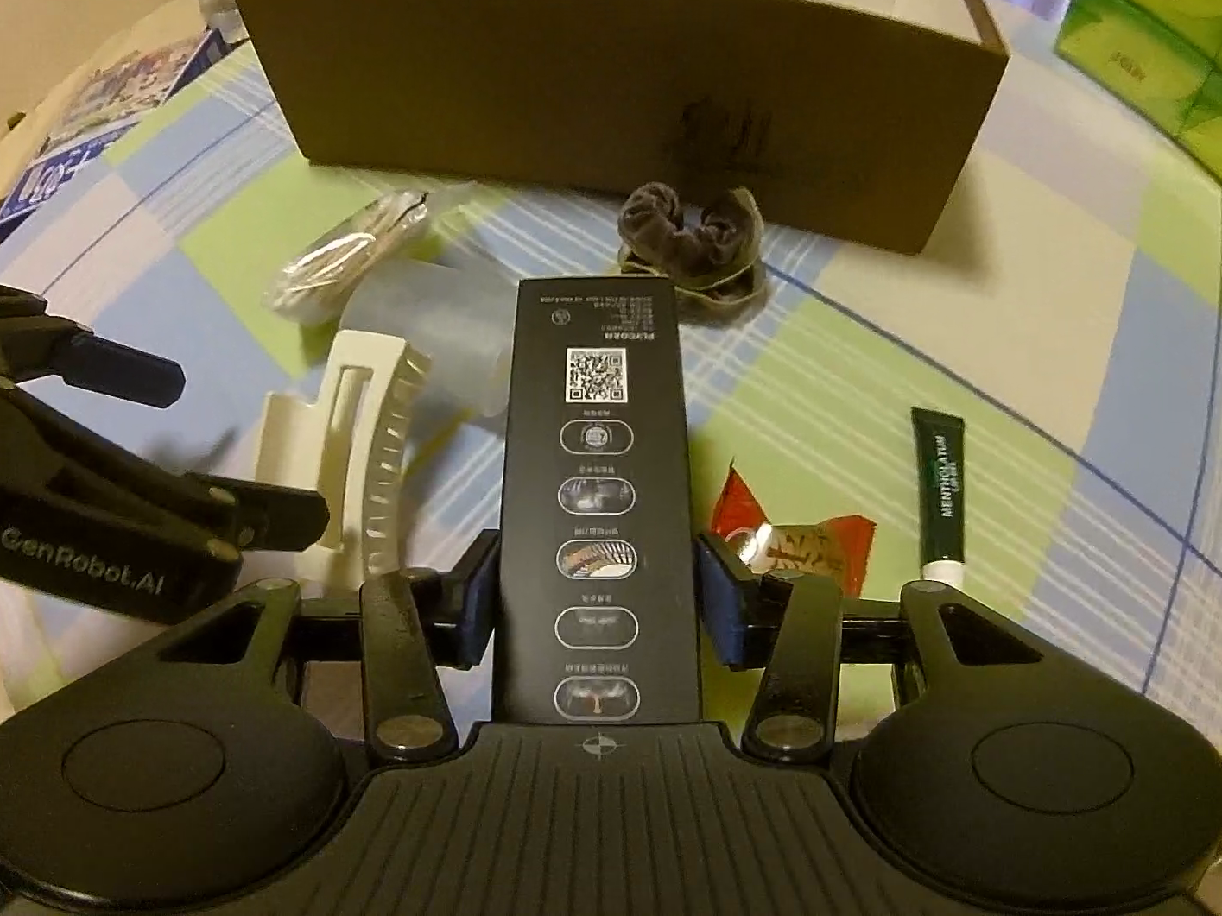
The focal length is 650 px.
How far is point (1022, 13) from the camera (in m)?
0.42
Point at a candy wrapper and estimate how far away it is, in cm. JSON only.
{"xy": [800, 546], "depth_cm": 18.5}
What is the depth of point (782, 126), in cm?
23.9
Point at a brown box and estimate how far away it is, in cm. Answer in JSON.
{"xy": [627, 79], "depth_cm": 24.0}
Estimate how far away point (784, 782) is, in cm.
5.0
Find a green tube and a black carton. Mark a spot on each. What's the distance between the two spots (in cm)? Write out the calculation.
Green tube: pixel (942, 494), depth: about 21.1 cm
Black carton: pixel (598, 485), depth: about 12.6 cm
Offset in the image plane: about 12.7 cm
Depth offset = 21.1 - 12.6 = 8.5 cm
Total distance = sqrt(offset in the image plane^2 + depth offset^2) = sqrt(12.7^2 + 8.5^2) = 15.3 cm
